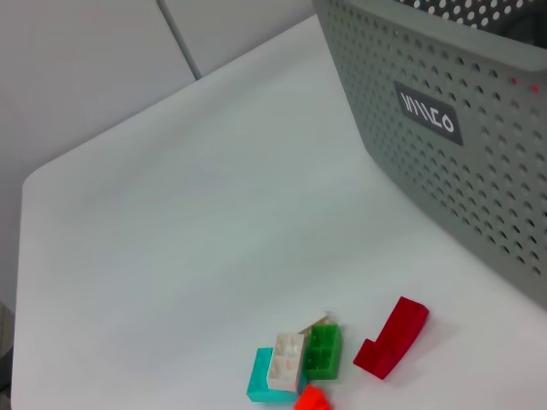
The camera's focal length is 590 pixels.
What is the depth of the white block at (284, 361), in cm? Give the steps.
Physical span ≈ 3.4 cm
Edges: (281, 390), (289, 333)
Apparent span = sqrt((289 - 281)^2 + (390 - 333)^2) = 58 px
Depth = focal length * physical span / apparent span = 590 * 3.4 / 58 = 34.6 cm
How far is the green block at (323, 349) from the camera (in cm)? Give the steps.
Physical span ≈ 3.2 cm
Edges: (319, 379), (327, 325)
Apparent span = sqrt((327 - 319)^2 + (379 - 325)^2) = 55 px
Depth = focal length * physical span / apparent span = 590 * 3.2 / 55 = 34.3 cm
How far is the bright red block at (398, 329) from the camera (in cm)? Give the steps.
Physical span ≈ 4.8 cm
Edges: (365, 370), (420, 304)
Apparent span = sqrt((420 - 365)^2 + (370 - 304)^2) = 86 px
Depth = focal length * physical span / apparent span = 590 * 4.8 / 86 = 32.9 cm
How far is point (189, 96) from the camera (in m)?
0.684
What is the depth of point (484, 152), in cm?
26.2
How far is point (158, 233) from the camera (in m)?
0.507
